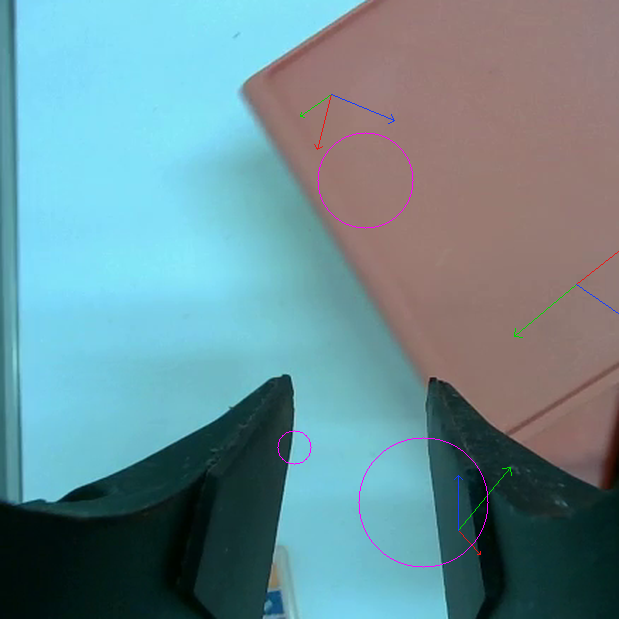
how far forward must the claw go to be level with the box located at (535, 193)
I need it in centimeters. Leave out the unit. 11.2
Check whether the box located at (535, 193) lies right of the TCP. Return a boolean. True
